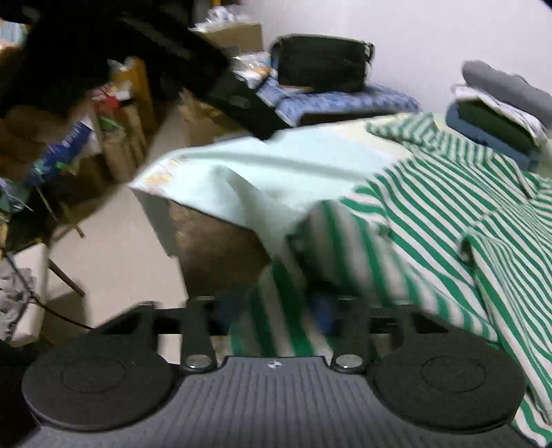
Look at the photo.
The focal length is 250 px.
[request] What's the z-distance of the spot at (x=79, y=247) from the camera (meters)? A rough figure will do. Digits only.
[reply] 1.2
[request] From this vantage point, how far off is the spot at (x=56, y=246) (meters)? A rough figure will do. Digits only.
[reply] 1.2
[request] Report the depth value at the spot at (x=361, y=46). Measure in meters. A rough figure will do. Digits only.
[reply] 0.5
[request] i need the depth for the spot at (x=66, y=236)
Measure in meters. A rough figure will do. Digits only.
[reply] 1.3
